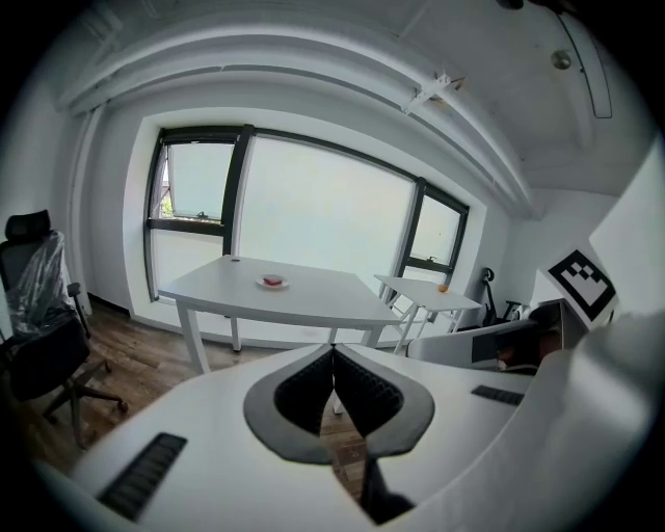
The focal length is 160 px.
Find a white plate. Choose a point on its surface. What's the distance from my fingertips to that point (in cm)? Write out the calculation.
Where the fingertips would meet: at (344, 338), depth ~ 11.0 cm
White plate: at (260, 280), depth ~ 62.3 cm
Forward = object depth - fingertip depth = 62.3 - 11.0 = 51.3 cm
Right of the fingertips ~ -31.6 cm
Down from the fingertips ~ 0.3 cm
Distance = sqrt(forward**2 + right**2 + down**2) = sqrt(51.3**2 + (-31.6)**2 + 0.3**2) = 60.3 cm
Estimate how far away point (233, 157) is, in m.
0.920
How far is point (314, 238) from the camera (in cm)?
131.1
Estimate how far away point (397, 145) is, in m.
0.948
